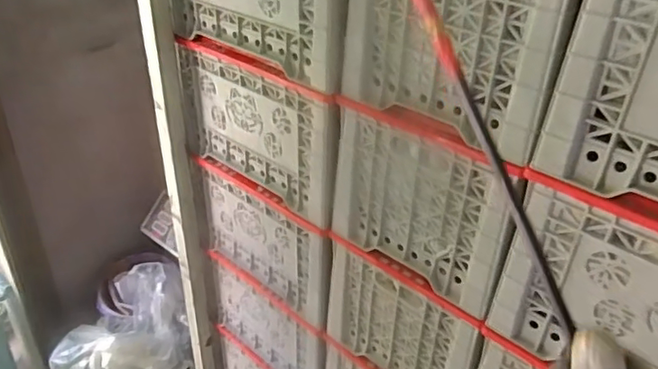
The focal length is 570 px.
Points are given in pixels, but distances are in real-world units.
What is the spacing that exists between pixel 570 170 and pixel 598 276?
0.414 ft

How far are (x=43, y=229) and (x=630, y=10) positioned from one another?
1.61 m

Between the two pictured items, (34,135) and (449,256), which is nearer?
(449,256)

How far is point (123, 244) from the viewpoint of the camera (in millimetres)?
1869

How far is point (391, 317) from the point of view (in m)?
0.92

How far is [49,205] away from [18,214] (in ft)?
0.28

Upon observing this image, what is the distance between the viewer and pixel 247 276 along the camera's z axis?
47.78 inches

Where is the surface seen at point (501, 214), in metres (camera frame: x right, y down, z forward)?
(0.209, 0.037, 0.693)

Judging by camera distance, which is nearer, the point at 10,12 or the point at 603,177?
the point at 603,177

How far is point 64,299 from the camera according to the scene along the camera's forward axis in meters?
1.77

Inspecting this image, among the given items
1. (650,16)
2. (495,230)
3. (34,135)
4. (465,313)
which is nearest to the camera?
(650,16)

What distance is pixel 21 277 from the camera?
1.70m

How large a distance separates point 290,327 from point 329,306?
0.579 ft

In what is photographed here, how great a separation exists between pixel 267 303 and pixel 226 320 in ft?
0.77

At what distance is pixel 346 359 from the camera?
3.525ft

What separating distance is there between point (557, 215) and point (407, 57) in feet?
0.86

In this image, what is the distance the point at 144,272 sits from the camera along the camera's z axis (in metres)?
1.74

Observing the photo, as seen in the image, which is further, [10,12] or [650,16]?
[10,12]

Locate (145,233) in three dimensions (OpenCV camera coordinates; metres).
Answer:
(-0.598, 0.159, 1.821)

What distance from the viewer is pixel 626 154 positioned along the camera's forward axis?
0.56 m

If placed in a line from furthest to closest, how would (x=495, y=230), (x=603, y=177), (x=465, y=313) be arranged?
1. (x=465, y=313)
2. (x=495, y=230)
3. (x=603, y=177)

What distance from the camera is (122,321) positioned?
1.76 m

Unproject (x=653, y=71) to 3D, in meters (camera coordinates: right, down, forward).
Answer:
(0.290, -0.101, 0.520)
